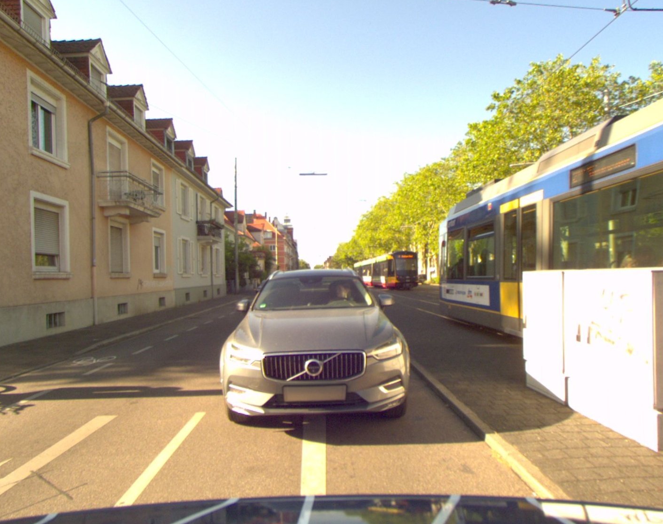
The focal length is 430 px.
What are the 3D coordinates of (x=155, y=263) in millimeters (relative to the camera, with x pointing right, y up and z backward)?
(-8312, -113, -19687)

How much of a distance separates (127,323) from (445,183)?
35669mm

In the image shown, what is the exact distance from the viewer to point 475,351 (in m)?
8.52

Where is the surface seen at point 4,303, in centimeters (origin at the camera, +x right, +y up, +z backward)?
(-769, -98, -961)

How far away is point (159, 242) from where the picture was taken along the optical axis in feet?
66.7

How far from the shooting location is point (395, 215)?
2647 inches

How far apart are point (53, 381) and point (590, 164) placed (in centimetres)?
916

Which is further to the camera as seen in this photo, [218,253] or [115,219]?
[218,253]

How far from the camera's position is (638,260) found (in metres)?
4.76

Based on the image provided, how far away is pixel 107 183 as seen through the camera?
1457 cm

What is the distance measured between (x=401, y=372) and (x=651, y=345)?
1.98 meters

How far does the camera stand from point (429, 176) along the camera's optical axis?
1957 inches

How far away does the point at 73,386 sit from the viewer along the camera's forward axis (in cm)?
686

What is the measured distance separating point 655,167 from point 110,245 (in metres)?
15.5

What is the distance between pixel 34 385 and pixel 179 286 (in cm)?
1583

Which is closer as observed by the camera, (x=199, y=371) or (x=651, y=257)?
(x=651, y=257)

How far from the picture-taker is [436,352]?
28.1ft

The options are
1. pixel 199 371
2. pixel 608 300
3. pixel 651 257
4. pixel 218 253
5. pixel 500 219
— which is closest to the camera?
pixel 608 300

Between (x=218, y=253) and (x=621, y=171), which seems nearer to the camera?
(x=621, y=171)

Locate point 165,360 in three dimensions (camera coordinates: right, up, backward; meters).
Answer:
(-3.58, -2.10, -8.89)

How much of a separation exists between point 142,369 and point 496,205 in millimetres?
7609

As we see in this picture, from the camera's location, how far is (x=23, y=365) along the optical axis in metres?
8.37

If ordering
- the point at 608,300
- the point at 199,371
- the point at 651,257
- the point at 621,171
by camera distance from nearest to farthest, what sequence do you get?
the point at 608,300
the point at 651,257
the point at 621,171
the point at 199,371
